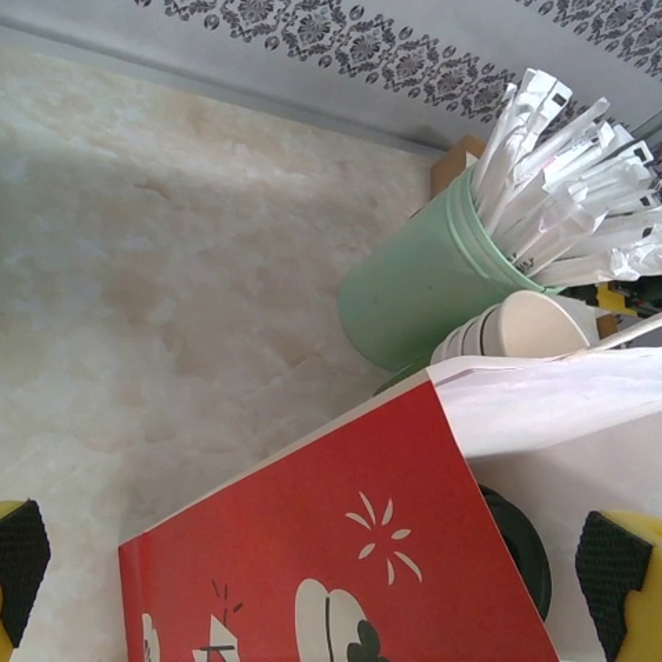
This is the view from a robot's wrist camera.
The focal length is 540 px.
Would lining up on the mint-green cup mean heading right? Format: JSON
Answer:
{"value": true}
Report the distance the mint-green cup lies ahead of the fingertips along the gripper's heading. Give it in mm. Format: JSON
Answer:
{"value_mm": 289}
